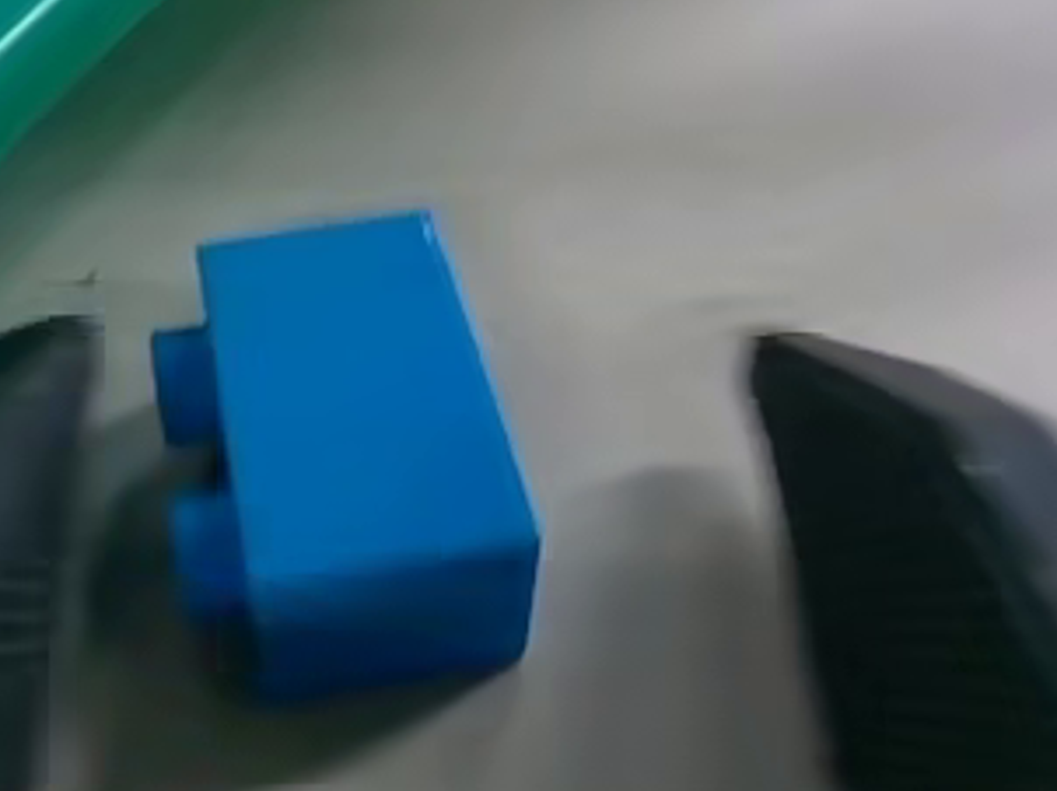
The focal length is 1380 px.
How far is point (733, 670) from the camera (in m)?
0.095
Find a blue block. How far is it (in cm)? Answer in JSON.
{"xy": [365, 540], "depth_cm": 8.8}
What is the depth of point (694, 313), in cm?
11.8
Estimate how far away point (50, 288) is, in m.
0.121
